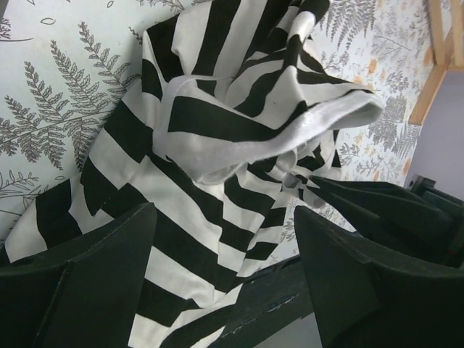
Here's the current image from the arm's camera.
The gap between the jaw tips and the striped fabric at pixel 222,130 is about 4 centimeters.
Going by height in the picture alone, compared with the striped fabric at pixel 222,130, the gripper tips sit lower.
